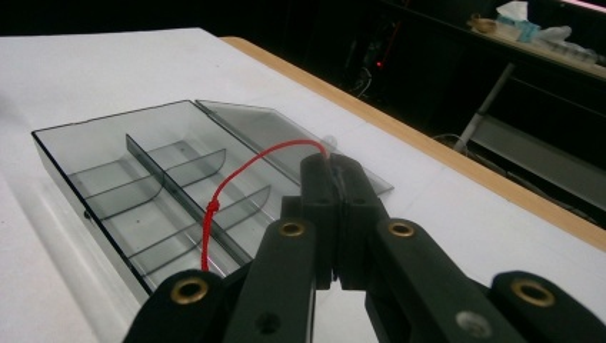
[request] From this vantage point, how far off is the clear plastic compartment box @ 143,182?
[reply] 22.8 cm
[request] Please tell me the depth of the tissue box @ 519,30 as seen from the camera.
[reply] 103.4 cm
